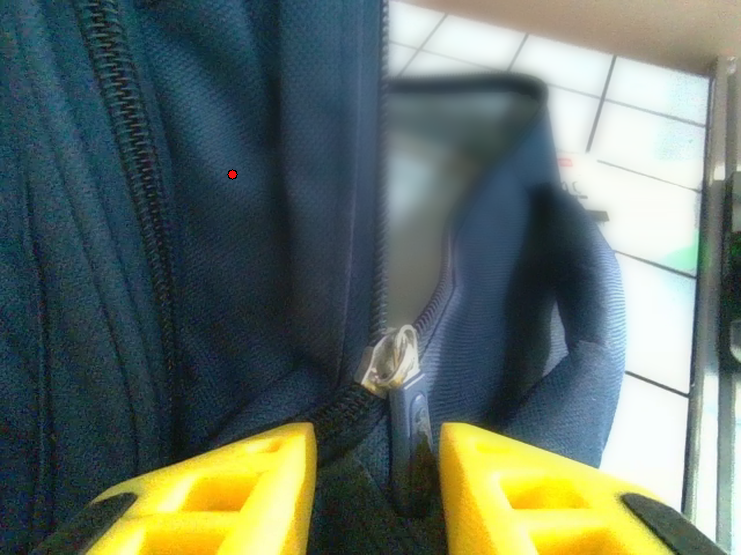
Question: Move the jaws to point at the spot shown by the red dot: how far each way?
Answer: Getting the TCP in line with the spot shown by the red dot takes 0.030 m left and 0.050 m up.

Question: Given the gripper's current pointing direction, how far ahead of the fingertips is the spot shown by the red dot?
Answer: Along the gripper's pointing direction, the spot shown by the red dot lies ahead of the fingertips by 0.025 m.

